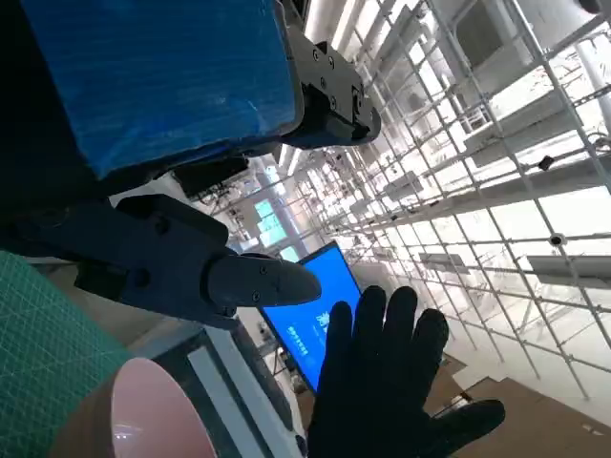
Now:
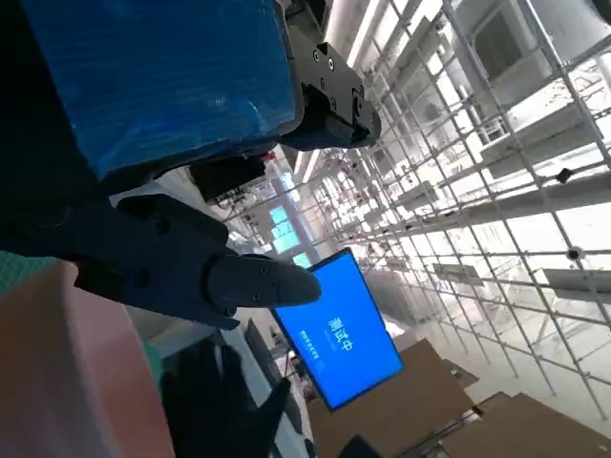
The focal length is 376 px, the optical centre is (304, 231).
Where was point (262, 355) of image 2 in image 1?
[249, 353]
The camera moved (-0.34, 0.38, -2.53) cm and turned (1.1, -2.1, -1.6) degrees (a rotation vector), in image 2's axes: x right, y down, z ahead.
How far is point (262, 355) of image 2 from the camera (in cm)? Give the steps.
Match in image 1: (249, 353)
Lens distortion: small
With the camera's turn undone = (249, 353) rotated by (-1.1, 2.1, 1.6) degrees = (259, 359)
Shift in y = 359 - 355 = 4 px, too small to triangulate
Estimated depth ≈ 121.7 cm
